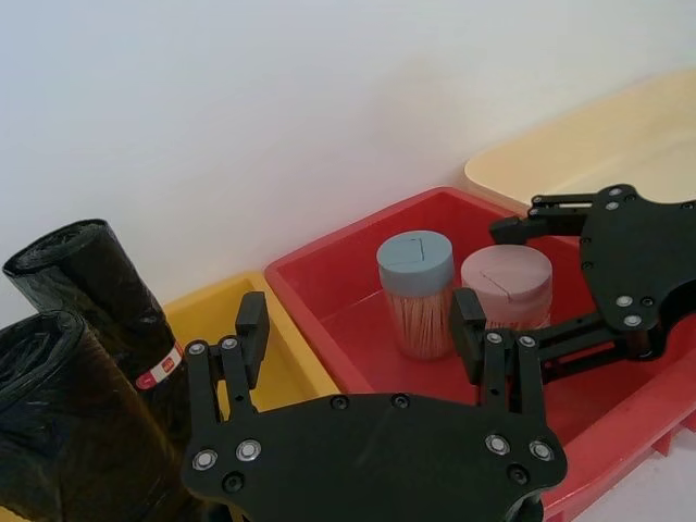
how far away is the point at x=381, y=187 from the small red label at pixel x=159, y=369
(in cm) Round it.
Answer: 23
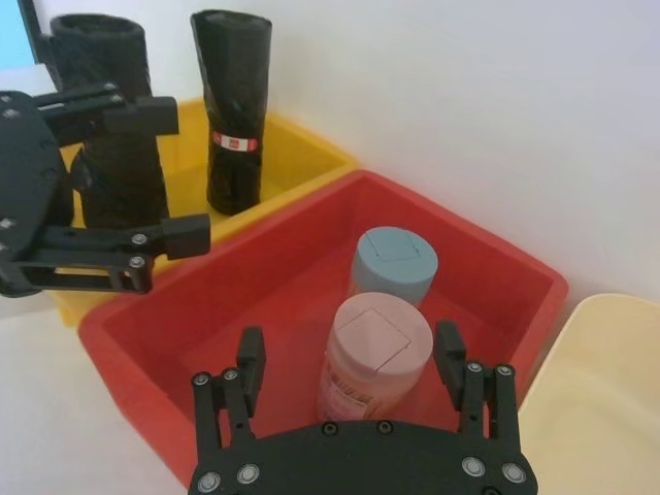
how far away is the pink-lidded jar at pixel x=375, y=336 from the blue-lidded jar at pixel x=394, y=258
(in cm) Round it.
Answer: 6
